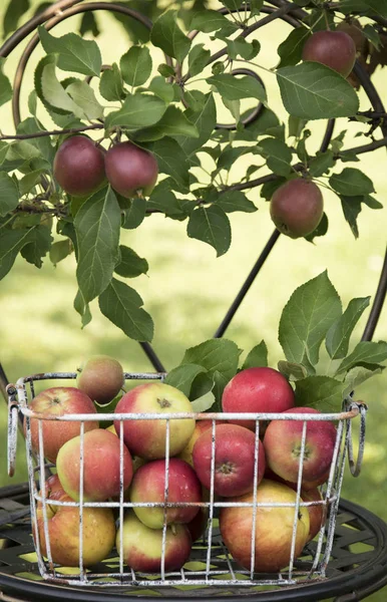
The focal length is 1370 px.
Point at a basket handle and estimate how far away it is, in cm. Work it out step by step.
Location: (12, 428)
Edge pixels: (11, 476), (12, 384)
Apparent span = √((12 - 11)² + (476 - 384)²) = 92 px
Physical span ≈ 8.1 cm
Depth = focal length · physical span / apparent span = 1370 · 8.1 / 92 = 120.6 cm
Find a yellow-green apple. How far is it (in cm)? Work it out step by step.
Location: (265, 528)
Edge pixels: (236, 560), (295, 493)
Apparent span = √((295 - 236)² + (560 - 493)²) = 89 px
Physical span ≈ 7.9 cm
Depth = focal length · physical span / apparent span = 1370 · 7.9 / 89 = 121.6 cm
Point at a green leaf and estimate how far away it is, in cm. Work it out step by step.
Location: (97, 242)
Edge pixels: (91, 300), (102, 189)
Apparent span = √((102 - 91)² + (300 - 189)²) = 112 px
Physical span ≈ 10.1 cm
Depth = focal length · physical span / apparent span = 1370 · 10.1 / 112 = 123.5 cm
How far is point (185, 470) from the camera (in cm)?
121.9
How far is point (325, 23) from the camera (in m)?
1.545
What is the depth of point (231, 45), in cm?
133.6
